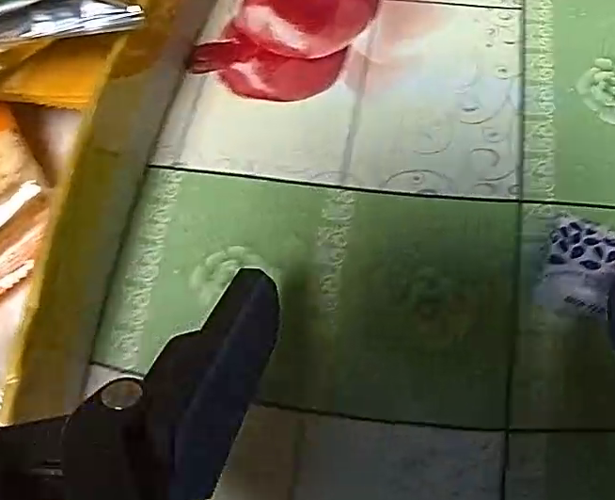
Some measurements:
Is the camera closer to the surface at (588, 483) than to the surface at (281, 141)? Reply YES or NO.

YES

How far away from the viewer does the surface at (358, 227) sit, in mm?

The surface at (358, 227) sits about 148 mm away.

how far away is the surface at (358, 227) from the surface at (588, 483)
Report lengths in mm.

Approximately 85 mm.

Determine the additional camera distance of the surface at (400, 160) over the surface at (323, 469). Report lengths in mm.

Around 23 mm, I think.

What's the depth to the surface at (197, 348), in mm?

Approximately 97 mm.

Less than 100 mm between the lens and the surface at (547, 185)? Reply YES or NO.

NO

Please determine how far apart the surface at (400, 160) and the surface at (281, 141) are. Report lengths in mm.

It's about 34 mm.

